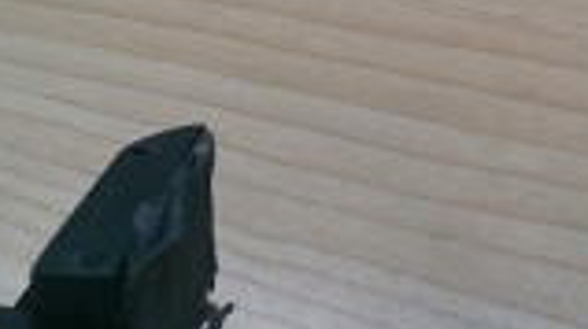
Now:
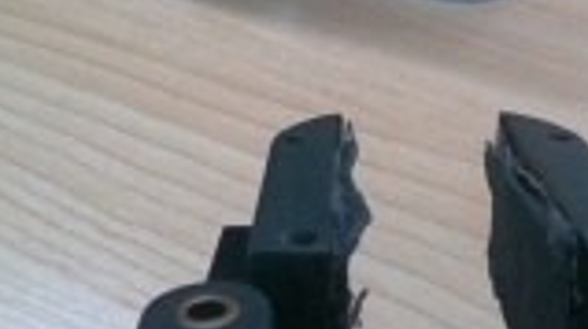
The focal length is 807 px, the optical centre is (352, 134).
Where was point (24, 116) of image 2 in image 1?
[90, 108]
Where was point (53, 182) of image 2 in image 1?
hidden
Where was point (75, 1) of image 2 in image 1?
out of view
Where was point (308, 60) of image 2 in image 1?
out of view
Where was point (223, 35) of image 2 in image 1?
out of view
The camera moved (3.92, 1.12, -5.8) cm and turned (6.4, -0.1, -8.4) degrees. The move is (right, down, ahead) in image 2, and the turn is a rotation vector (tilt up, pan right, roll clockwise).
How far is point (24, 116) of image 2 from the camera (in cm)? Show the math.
In image 1: (90, 108)
Lens distortion: small
Without the rotation = (90, 108) rotated by (-6.4, 0.1, 8.4) degrees = (92, 160)
Shift in x = 92 - 24 = 68 px
Pixels from centre = 92 - 352 = -260 px
Depth = (focal length * move right - pixels from centre * move ahead) / shift = (807 * 3.92 - (-260) * (-5.8)) / 68 = (3163.44 - 1508) / 68 = 1655.44 / 68 = 24.3 cm
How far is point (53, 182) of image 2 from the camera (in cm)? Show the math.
In image 1: hidden, so can't triangulate
Depth ~ 21.6 cm
